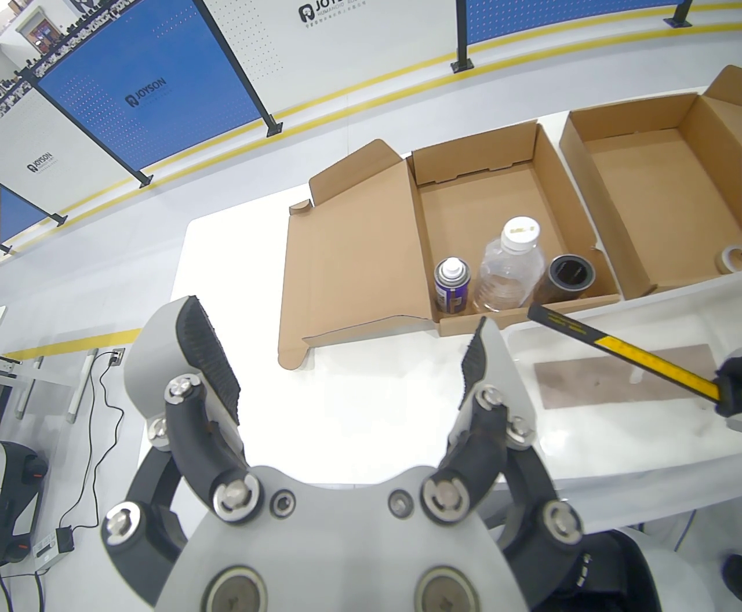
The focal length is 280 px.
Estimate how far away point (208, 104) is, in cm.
210.2
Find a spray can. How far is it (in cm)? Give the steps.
Location: (451, 285)
Endpoints: (435, 286), (468, 286)
Span in pixels = 468 − 435 = 33 px
Physical span ≈ 4.2 cm
Distance = focal length × physical span / span in pixels = 280 × 4.2 / 33 = 35.6 cm
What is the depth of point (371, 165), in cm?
50.0
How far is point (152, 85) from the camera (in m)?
1.926
